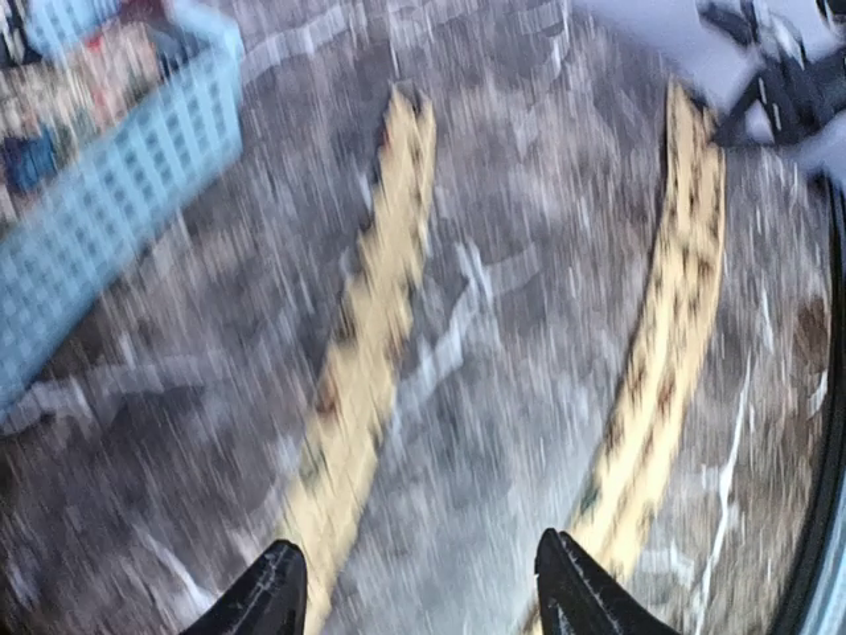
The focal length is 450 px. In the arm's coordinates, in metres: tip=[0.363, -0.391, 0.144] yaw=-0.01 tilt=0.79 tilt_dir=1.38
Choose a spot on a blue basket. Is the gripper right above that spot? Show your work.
Blue basket: pixel (103, 208)
Where the gripper would land: (373, 517)
Gap right in the image ≈ -0.151 m
Gap up in the image ≈ 0.142 m
Image right, in the arm's axes = (cos(yaw), sin(yaw)) = (cos(-0.01), sin(-0.01)) = (1.000, -0.010)
Image up, in the arm's axes = (-sin(yaw), cos(yaw)) = (0.010, 1.000)
Move = gap right × image right + gap up × image up = -0.151 × (1.000, -0.010) + 0.142 × (0.010, 1.000) = (-0.150, 0.144) m
Goal = tip + move = (0.363, -0.391) + (-0.150, 0.144) = (0.213, -0.247) m
Length of the move = √((-0.150)² + 0.144²) = 0.208 m
Lined up (within 0.02 m)? 0.208 ≥ 0.02, so no
